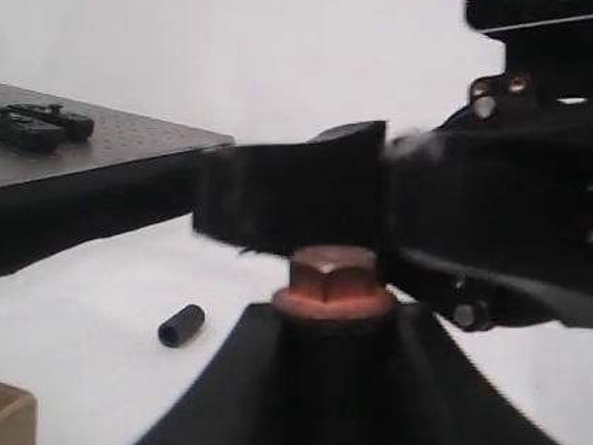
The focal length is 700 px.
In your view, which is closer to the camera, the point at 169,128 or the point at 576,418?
the point at 576,418

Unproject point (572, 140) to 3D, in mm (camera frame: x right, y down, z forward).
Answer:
(63, -19, 158)

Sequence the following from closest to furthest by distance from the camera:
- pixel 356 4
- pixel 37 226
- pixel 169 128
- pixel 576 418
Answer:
pixel 576 418 < pixel 37 226 < pixel 356 4 < pixel 169 128

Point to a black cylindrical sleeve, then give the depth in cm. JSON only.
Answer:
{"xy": [336, 440], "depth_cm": 10.5}

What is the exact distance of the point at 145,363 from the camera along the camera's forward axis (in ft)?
1.47

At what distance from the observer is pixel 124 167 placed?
2.274ft

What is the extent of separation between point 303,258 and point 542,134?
0.247 feet

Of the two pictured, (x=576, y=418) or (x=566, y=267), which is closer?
(x=566, y=267)

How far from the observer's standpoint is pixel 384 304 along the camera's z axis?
109mm

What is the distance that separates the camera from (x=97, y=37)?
0.92m

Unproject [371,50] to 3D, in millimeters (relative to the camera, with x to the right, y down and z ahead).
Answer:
(83, -189, 756)

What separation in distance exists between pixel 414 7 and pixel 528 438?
70.0 centimetres

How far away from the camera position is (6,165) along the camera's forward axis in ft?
2.04

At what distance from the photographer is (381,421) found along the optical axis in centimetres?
10.7

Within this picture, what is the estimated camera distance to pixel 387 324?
0.11m

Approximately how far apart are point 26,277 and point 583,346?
1.396ft

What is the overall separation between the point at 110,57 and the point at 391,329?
885 millimetres

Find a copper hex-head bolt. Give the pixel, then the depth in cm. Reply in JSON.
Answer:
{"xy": [332, 275], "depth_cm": 10.7}

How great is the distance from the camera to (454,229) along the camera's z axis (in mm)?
154
